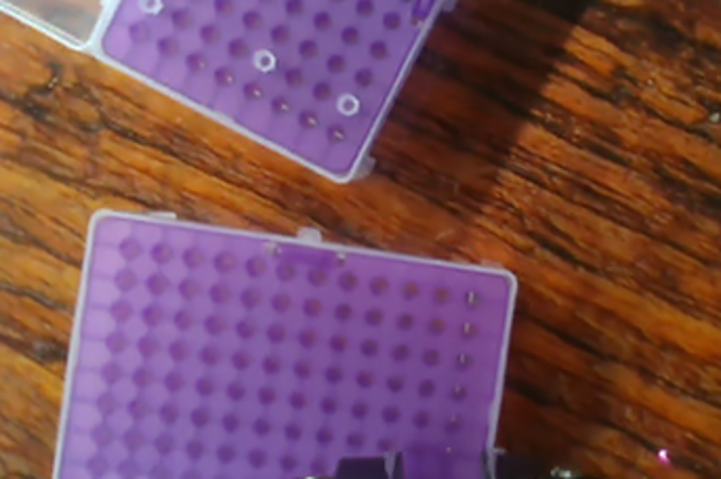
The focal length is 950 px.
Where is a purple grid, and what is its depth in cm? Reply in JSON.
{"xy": [278, 356], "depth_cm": 27.7}
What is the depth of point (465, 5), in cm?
31.3
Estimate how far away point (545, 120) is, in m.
0.313
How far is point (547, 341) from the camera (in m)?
0.313
